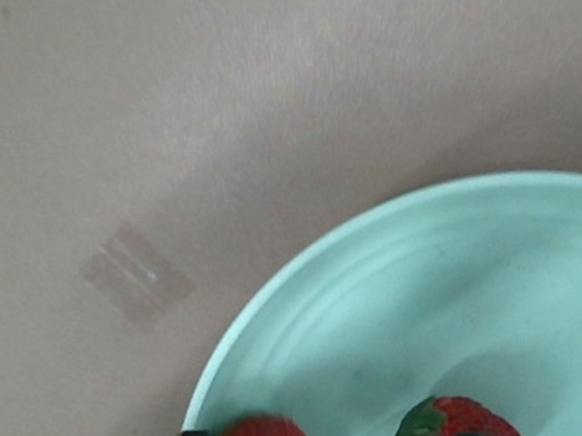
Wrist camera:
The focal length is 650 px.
How far away from the viewer does the point at 122,405 sit? No need to be exact.
I'd say 21 cm.

How far away from the viewer does the point at 408,286 sit? No need to be exact.
I'd say 19 cm.

How far away from the viewer does the point at 193,343 sit? No need to be exact.
I'd say 21 cm.

How far away from the viewer does the point at 29,77 sit? No need to be exact.
I'd say 20 cm.

How far away from the viewer does the point at 360,263 sit? No need to be exact.
I'd say 18 cm.

How far away from the viewer does the point at 74,4 sit? No need to be exact.
I'd say 20 cm.

